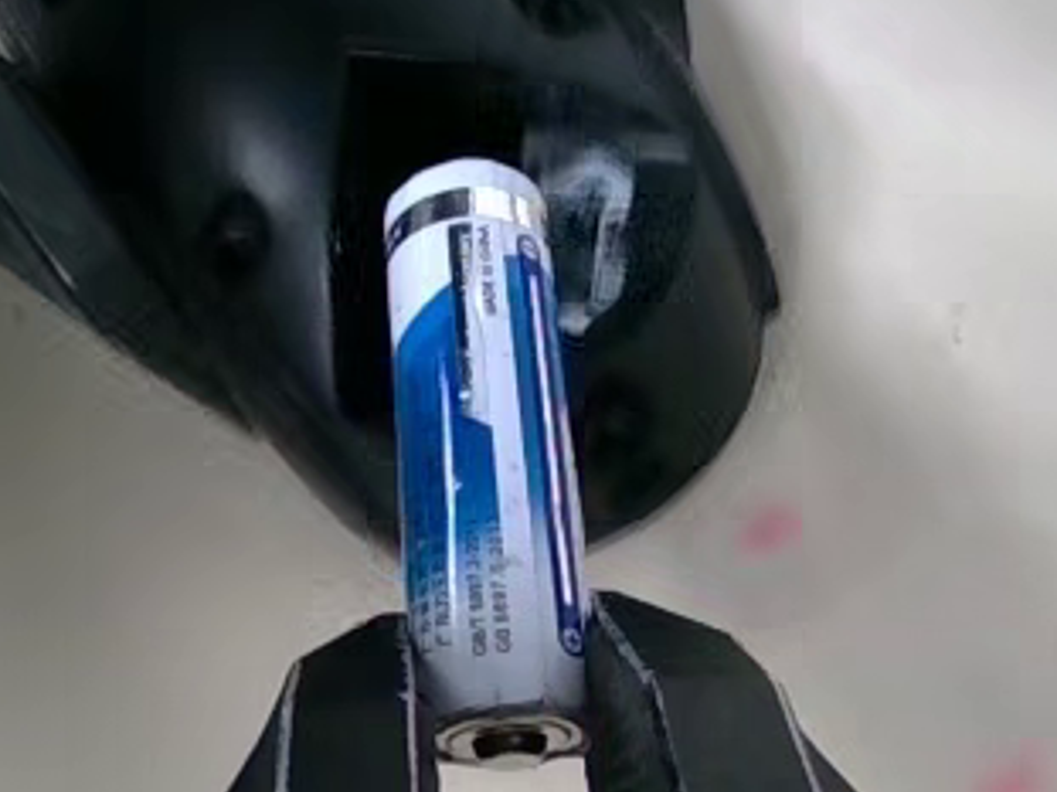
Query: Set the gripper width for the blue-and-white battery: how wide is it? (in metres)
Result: Around 0.013 m
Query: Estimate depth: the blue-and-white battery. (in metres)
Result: Around 0.097 m
